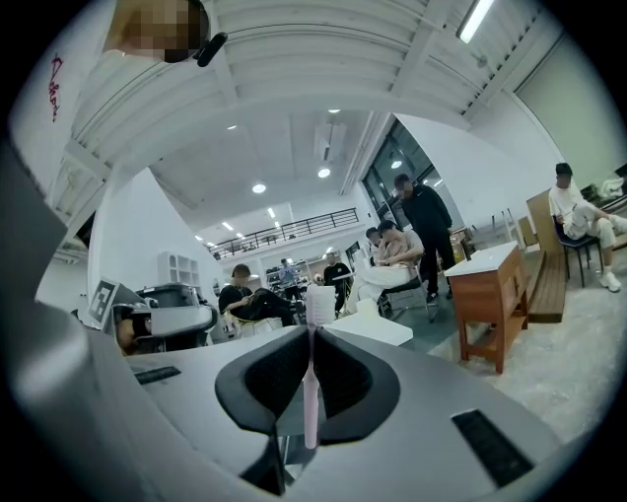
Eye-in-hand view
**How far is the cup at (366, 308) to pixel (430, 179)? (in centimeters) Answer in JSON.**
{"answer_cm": 436.4}

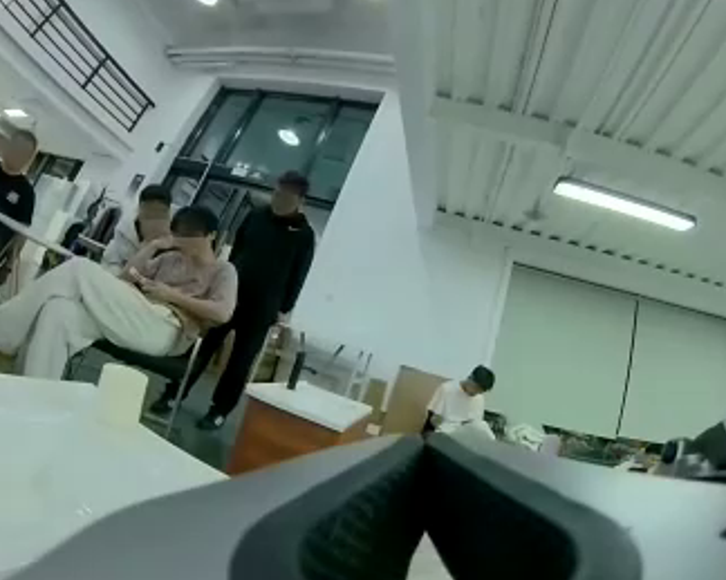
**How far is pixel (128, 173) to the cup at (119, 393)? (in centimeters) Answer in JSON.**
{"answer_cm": 609.8}

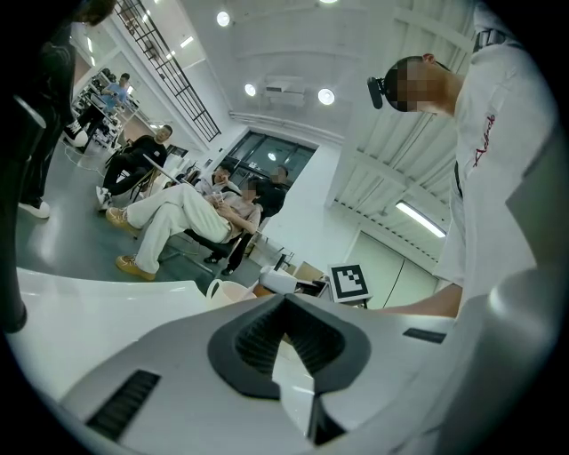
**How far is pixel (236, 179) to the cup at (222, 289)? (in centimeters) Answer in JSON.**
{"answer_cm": 504.3}

